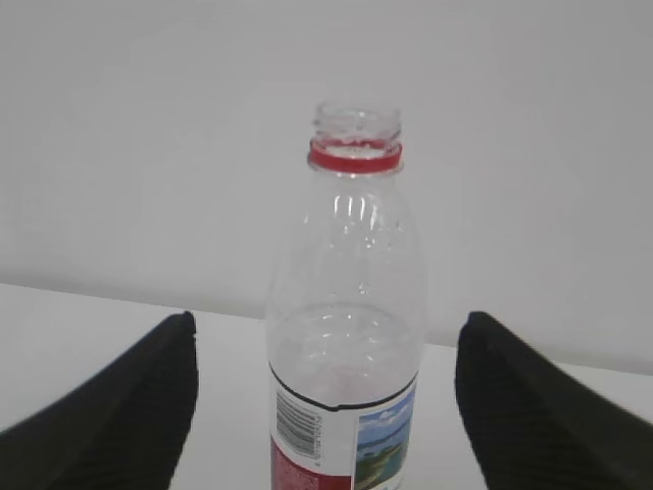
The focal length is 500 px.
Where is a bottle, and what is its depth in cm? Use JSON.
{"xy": [348, 298], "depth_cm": 19.0}
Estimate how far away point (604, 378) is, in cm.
37.8
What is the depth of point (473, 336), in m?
0.11
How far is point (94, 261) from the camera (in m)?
0.46
